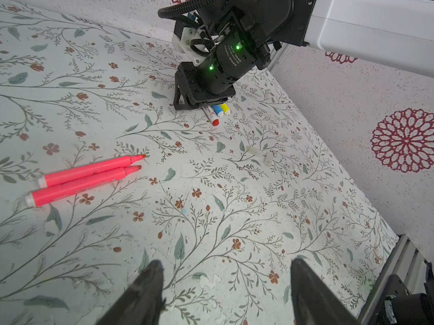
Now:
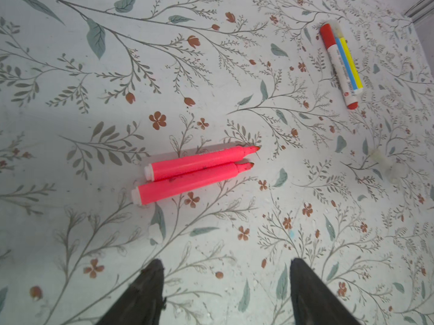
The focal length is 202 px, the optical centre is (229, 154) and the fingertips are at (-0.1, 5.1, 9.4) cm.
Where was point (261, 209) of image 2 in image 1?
[154, 197]
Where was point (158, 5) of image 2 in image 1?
[49, 77]
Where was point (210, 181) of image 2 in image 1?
[100, 181]
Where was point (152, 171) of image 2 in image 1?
[45, 180]
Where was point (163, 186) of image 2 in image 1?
[55, 189]
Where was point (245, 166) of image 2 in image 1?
[133, 168]
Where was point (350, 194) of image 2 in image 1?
[233, 178]
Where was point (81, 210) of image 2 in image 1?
out of view
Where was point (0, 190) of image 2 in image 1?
out of view
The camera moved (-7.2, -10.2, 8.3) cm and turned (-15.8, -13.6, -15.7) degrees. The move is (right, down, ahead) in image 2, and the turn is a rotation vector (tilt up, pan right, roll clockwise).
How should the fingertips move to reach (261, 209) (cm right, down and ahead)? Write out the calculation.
In image 1: (154, 197)
Lens distortion: small
With the camera's turn undone = (154, 197) rotated by (15.8, 13.6, 15.7) degrees = (204, 126)
Parallax in y = 126 - 209 = -83 px
Pixels from centre = 126 - 154 = -28 px
Depth = (focal length * move down - pixels from centre * move ahead) / parallax = (202 * (-10.2) - (-28) * 8.3) / (-83) = (-2060.4 - (-232.4)) / (-83) = -1828 / (-83) = 22.0 cm
Right of the camera ~ 3.5 cm
Down from the camera ~ 5.6 cm
From the fingertips = (right, down, depth) - fingertips = (3.5, 5.6, 22.0) - (-0.1, 5.1, 9.4) = (3.6, 0.5, 12.6) cm
Between the fingers? no
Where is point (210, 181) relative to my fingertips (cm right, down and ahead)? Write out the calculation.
In image 1: (100, 181)
Lens distortion: small
With the camera's turn undone = (100, 181) rotated by (15.8, 13.6, 15.7) degrees = (162, 99)
Parallax in y = 99 - 181 = -82 px
Pixels from centre = 99 - 154 = -55 px
Depth = (focal length * move down - pixels from centre * move ahead) / parallax = (202 * (-10.2) - (-55) * 8.3) / (-82) = (-2060.4 - (-456.5)) / (-82) = -1603.9 / (-82) = 19.6 cm
Right of the camera ~ -1.9 cm
Down from the camera ~ 2.4 cm
From the fingertips = (right, down, depth) - fingertips = (-1.9, 2.4, 19.6) - (-0.1, 5.1, 9.4) = (-1.8, -2.7, 10.2) cm
Between the fingers? no
